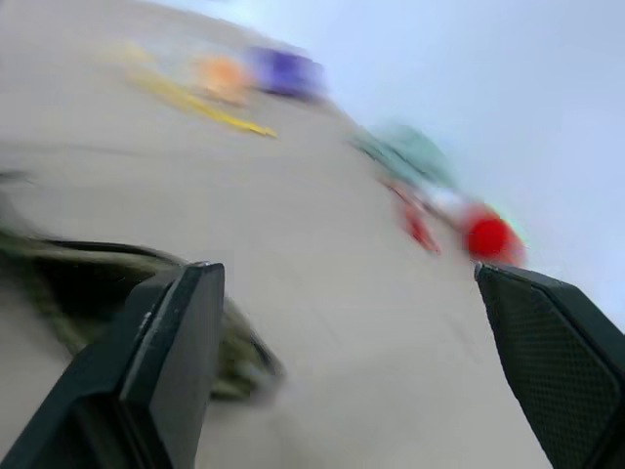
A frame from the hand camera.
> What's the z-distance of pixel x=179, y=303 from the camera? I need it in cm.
about 7.0 cm
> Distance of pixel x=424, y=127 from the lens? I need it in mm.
about 664 mm
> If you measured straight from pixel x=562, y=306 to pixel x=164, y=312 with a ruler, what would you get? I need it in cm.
about 7.2 cm
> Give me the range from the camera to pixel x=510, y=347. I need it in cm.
about 8.8 cm
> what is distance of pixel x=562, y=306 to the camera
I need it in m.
about 0.070 m
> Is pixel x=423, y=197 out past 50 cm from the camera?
yes
